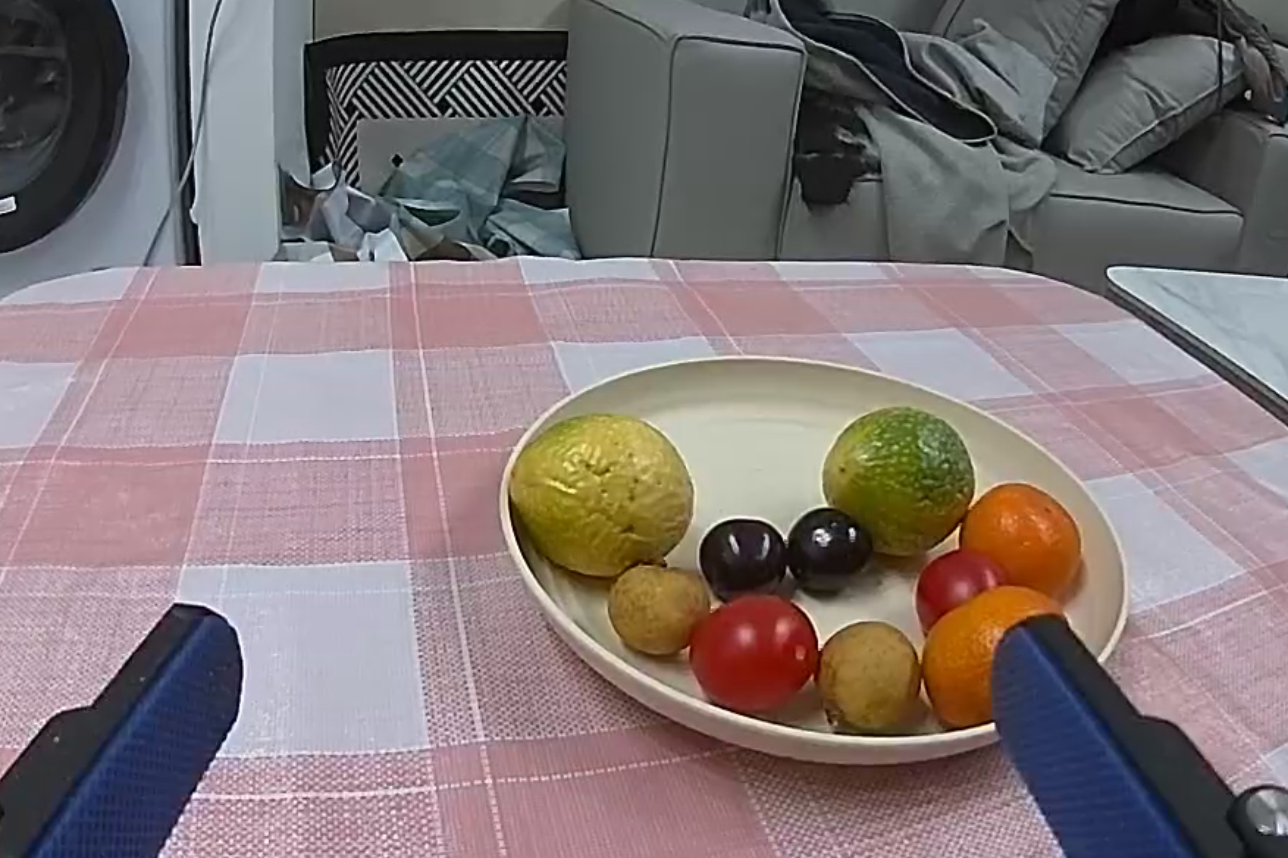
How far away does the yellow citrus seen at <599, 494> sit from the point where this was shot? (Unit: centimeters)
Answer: 23.9 cm.
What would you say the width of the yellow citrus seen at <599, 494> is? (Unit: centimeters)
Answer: 5.1 cm.
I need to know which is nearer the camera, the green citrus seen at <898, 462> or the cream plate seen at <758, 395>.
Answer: The green citrus.
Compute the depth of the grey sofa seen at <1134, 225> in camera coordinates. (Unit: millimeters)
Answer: 1298 mm.
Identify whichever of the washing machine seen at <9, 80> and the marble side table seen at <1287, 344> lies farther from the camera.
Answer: The washing machine.
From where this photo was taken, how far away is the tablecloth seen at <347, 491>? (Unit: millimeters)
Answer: 298 mm.
